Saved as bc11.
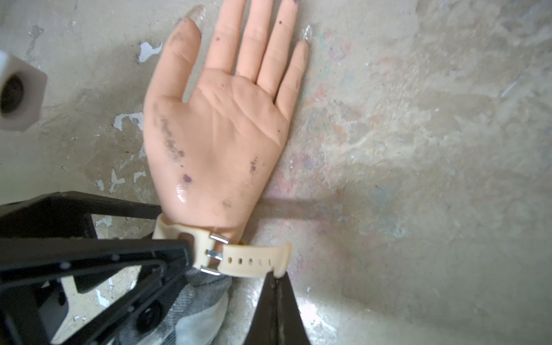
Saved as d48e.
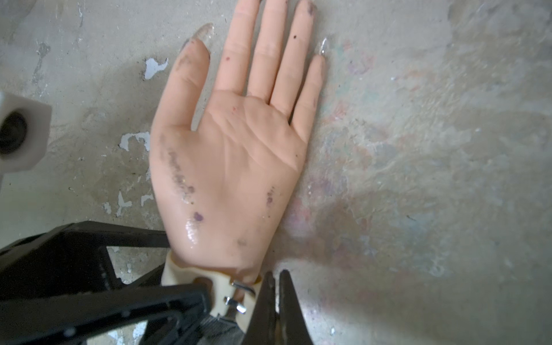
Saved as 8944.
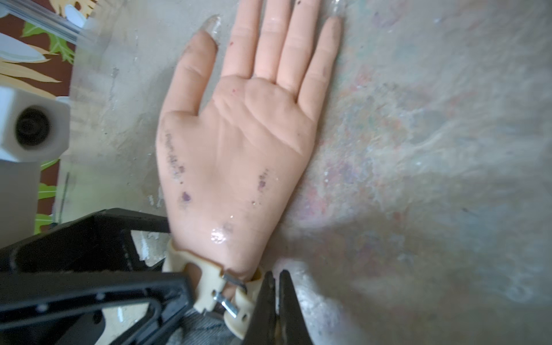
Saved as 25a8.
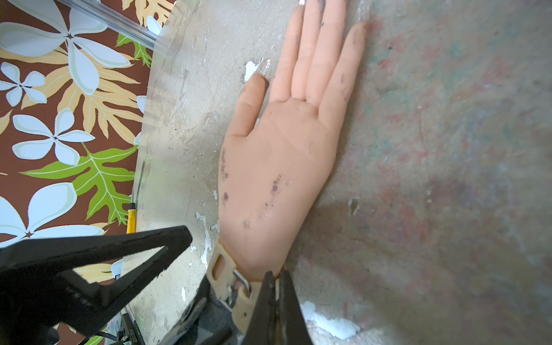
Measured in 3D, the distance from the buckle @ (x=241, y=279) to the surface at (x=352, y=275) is 62 millimeters.
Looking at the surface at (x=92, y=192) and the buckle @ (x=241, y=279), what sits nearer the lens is the buckle @ (x=241, y=279).
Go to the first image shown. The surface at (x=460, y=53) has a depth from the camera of 120 millimeters.
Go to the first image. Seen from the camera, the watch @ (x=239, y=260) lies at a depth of 102 millimeters.
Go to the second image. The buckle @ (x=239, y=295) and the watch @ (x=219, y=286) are 12 millimeters apart.
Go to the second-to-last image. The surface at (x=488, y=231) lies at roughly 73 millimeters from the camera.
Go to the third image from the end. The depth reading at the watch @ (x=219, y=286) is 98 millimeters.
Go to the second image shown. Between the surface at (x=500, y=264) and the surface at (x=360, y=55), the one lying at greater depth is the surface at (x=360, y=55).
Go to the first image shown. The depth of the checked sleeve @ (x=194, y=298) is 111 millimeters.
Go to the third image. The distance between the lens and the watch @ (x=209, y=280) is 91 millimeters.
